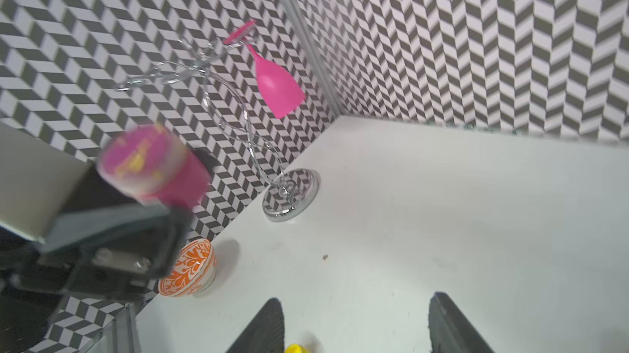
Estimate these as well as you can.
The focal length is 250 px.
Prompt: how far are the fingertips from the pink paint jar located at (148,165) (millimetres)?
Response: Roughly 111 millimetres.

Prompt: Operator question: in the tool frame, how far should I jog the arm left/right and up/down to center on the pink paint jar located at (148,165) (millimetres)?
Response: Left: 96 millimetres / up: 34 millimetres.

